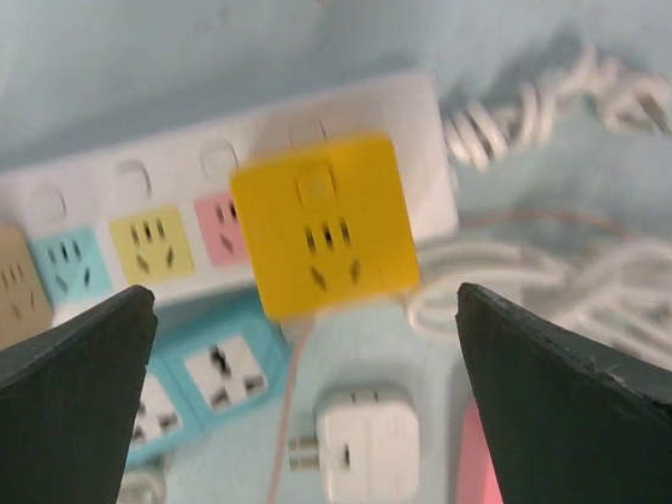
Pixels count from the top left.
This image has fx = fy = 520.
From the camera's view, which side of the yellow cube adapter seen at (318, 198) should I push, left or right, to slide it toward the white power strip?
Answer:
right
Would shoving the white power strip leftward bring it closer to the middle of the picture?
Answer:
no
